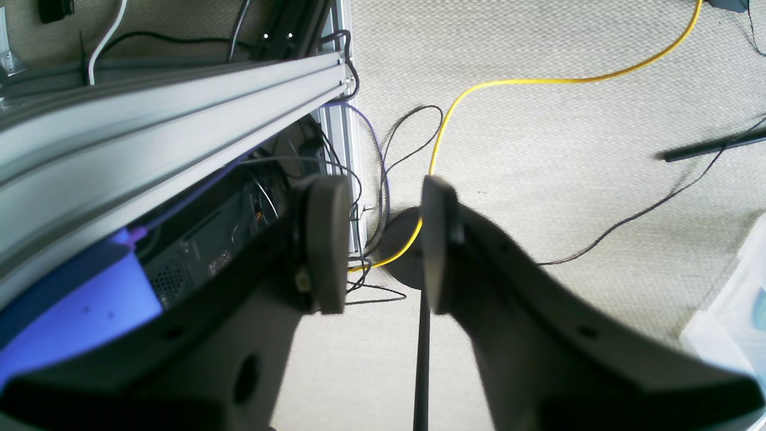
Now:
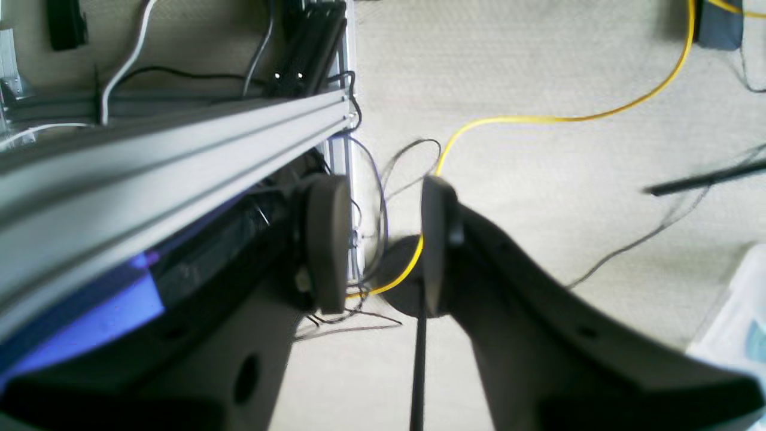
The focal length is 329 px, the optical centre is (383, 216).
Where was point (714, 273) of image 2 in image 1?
[723, 241]
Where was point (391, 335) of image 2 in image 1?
[395, 307]
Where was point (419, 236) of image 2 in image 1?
[420, 207]
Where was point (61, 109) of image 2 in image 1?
[49, 82]
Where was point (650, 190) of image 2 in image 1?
[661, 156]
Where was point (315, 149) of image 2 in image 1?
[310, 117]
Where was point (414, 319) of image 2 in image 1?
[417, 291]
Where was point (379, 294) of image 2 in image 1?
[382, 267]
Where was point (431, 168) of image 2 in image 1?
[432, 136]
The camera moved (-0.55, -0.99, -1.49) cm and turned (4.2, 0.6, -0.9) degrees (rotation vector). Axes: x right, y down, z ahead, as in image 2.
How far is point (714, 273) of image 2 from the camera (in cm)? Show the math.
In image 1: (723, 241)
Lens distortion: small
Without the rotation = (723, 241) rotated by (-4.2, -0.6, 0.9) degrees = (718, 270)
Disparity in x = 718 - 714 = 4 px, too small to triangulate
Estimated depth ≈ 68.1 cm
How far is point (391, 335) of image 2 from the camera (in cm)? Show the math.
In image 1: (395, 307)
Lens distortion: small
Without the rotation = (395, 307) rotated by (-4.2, -0.6, 0.9) degrees = (390, 334)
Disparity in x = 390 - 391 = -1 px, too small to triangulate
Estimated depth ≈ 87.4 cm
